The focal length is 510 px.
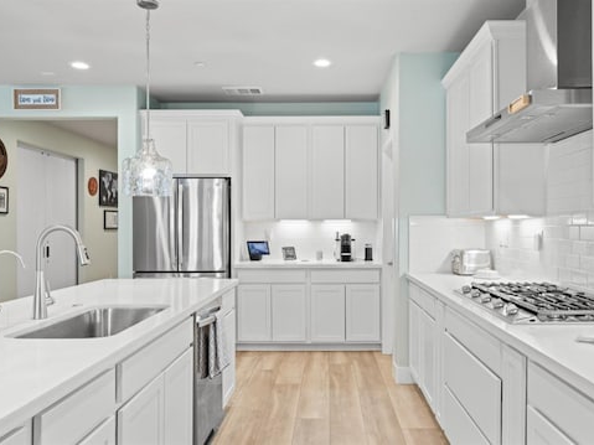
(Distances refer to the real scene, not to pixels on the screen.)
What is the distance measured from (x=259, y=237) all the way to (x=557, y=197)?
3588 millimetres

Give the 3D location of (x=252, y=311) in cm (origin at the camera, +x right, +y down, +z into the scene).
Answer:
(-46, 93, 527)

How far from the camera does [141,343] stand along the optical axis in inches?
72.3

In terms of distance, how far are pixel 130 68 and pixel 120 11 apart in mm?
1285

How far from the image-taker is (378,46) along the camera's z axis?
399 cm

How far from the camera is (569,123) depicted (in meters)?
2.38

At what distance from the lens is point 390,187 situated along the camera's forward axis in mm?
5093

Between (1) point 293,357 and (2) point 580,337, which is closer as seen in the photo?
(2) point 580,337

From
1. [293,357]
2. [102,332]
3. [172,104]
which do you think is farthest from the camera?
[172,104]

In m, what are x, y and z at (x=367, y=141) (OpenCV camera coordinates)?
(0.76, -0.87, 5.40)

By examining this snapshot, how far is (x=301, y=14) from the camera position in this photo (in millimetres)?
3412

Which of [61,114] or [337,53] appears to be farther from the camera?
[61,114]

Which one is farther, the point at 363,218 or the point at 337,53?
the point at 363,218

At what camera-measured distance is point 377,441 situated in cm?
303

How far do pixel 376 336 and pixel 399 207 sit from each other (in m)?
1.72

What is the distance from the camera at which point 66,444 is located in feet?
4.49

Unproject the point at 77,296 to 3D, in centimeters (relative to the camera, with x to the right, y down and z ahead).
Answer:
(-118, 40, 279)

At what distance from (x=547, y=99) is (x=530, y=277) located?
1.55m

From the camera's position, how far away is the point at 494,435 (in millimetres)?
1995

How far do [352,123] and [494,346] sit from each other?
12.3ft

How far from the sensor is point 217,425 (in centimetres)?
317

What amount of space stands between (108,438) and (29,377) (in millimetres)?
442

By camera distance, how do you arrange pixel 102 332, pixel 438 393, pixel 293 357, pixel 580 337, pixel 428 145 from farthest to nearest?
pixel 293 357 → pixel 428 145 → pixel 438 393 → pixel 102 332 → pixel 580 337
